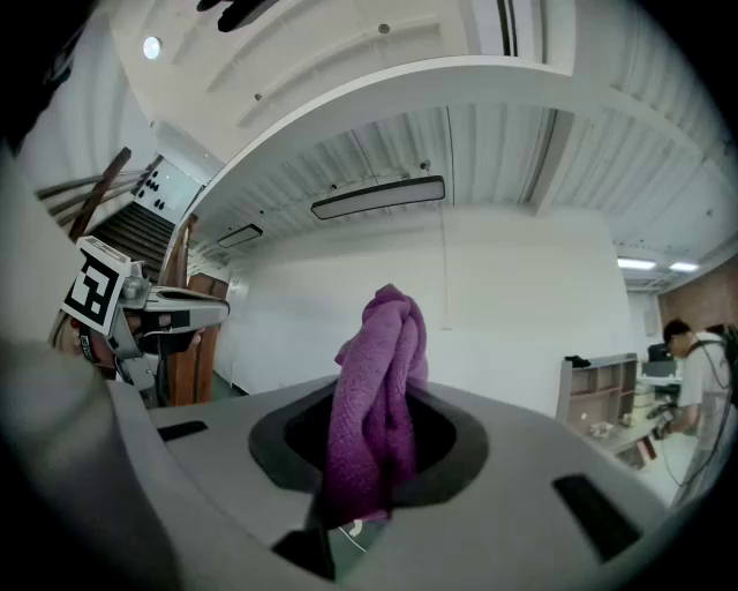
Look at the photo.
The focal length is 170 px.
- camera to the surface at [420, 135] distance pls
No need to be exact. Use a full sentence.
- Relative to the camera, the surface at [420, 135] sits at a depth of 1.01 meters.
- Is the cloth near [381, 382] in excess of 0.18 meters from the lens? (Y/N)
- N
- Could you tell me how far apart the cloth near [381, 382] and the surface at [408, 414] really are? No need to be exact. Use a full sentence.
- Measured point to point, the cloth near [381, 382] and the surface at [408, 414] are 0.02 meters apart.
- Find the depth of the surface at [397, 194]. No need to be exact. Use a full sentence.
- Measured from the camera, the surface at [397, 194] is 1.19 meters away.
- What is the depth value of the surface at [496, 199]? No need to be exact. Use a full sentence.
- The surface at [496, 199] appears at a camera distance of 1.38 meters.
- So how far away from us is the surface at [408, 414] in this picture? No need to be exact. Use a full sentence.
- The surface at [408, 414] has a depth from the camera of 0.08 meters.
- How far off is the surface at [334, 202] from whoever took this picture? No need to be exact. Use a full sentence.
- Measured from the camera, the surface at [334, 202] is 1.34 meters away.
